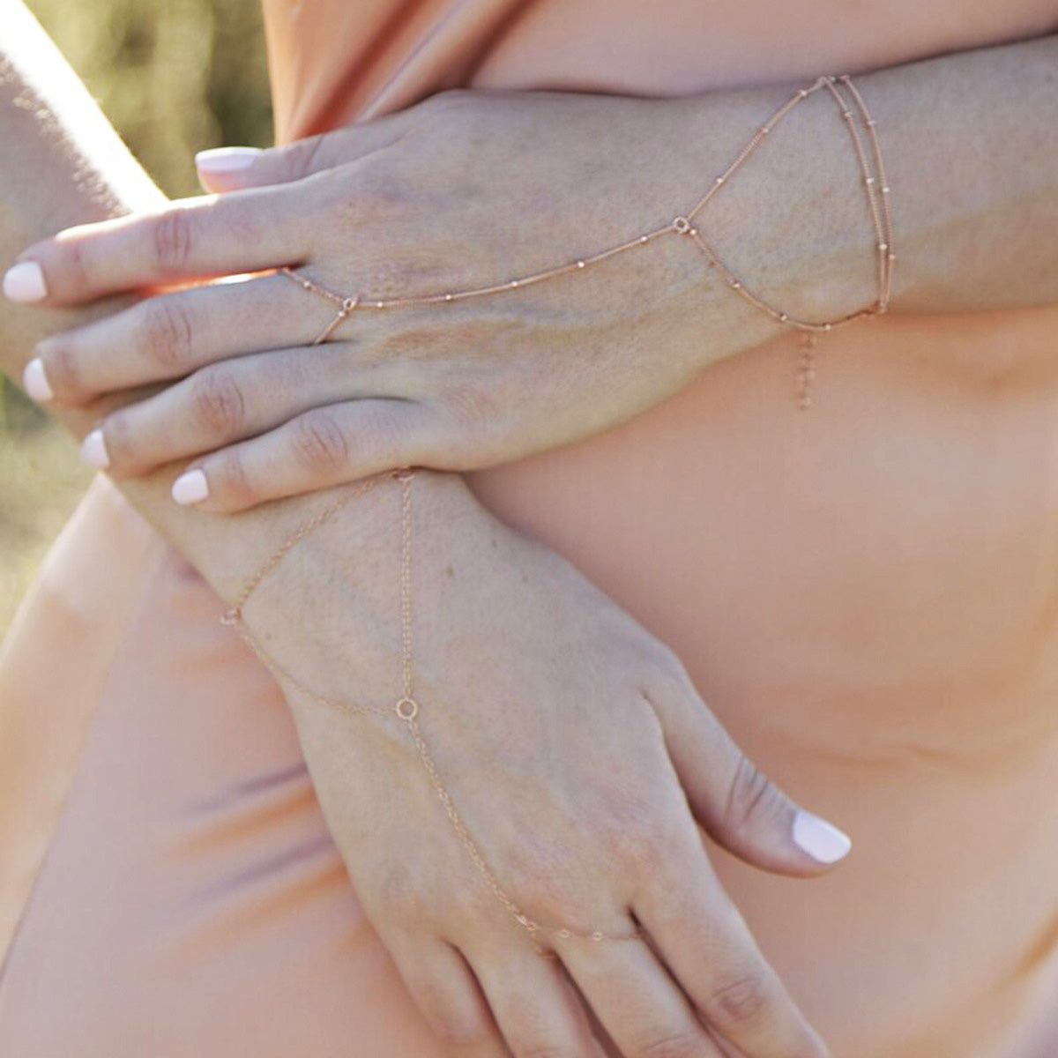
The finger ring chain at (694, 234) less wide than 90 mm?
yes

